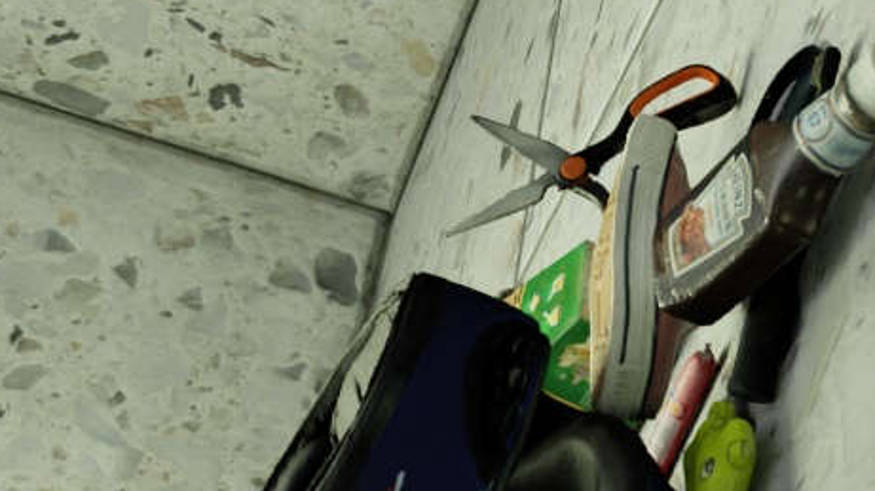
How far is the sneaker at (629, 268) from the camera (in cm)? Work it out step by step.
Opposite edges: (641, 117), (641, 422)
Real span parallel to the image plane ~ 19.0 cm
Span in the image = 422 - 117 = 305 px
Focal length ~ 1740 px
Distance from the camera = focal length * real span / span in the image = 1740 * 19.0 / 305 = 108.4 cm
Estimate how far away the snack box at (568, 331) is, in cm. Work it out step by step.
Opposite edges: (583, 240), (583, 409)
Real span parallel to the image plane ~ 11.9 cm
Span in the image = 409 - 240 = 169 px
Distance from the camera = focal length * real span / span in the image = 1740 * 11.9 / 169 = 122.5 cm
